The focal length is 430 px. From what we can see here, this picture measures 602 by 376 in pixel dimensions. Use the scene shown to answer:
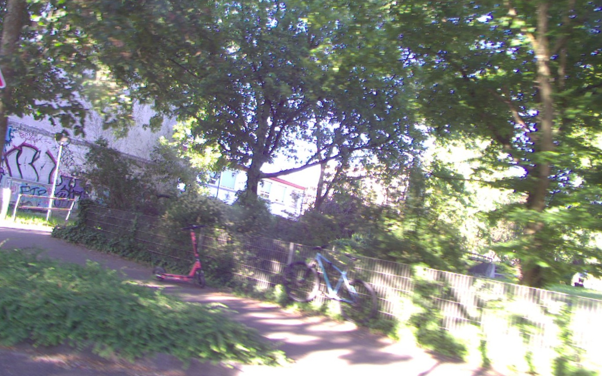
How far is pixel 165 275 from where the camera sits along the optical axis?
27.9 feet

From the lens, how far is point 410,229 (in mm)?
7925

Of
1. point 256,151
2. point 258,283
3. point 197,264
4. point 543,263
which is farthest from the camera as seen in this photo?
point 256,151

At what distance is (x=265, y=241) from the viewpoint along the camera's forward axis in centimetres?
900

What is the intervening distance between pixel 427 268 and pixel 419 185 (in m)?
2.01

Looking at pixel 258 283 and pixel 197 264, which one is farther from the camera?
pixel 258 283

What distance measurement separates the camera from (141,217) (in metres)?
11.1

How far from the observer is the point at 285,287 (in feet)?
26.2

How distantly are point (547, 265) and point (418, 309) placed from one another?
2200 millimetres

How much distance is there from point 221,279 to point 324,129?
12099 mm

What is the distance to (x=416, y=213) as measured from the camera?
8.55m

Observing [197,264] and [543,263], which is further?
[197,264]

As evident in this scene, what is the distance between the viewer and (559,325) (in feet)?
24.4

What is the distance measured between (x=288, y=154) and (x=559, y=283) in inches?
421

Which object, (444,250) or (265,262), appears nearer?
(444,250)

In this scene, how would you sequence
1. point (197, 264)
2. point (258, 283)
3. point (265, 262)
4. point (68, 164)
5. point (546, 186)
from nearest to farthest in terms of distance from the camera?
point (546, 186), point (197, 264), point (258, 283), point (265, 262), point (68, 164)

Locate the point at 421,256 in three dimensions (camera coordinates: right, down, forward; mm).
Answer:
(2166, 1183, 7847)

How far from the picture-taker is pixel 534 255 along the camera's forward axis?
7.51 meters

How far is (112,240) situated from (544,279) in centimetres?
1042

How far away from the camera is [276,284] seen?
8.28 m

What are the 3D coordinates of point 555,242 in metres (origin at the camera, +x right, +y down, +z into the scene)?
(4.50, 0.93, 7.86)

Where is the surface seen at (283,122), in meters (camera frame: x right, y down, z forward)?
(-0.65, -2.25, 15.83)

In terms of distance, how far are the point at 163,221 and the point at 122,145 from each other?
1604 centimetres
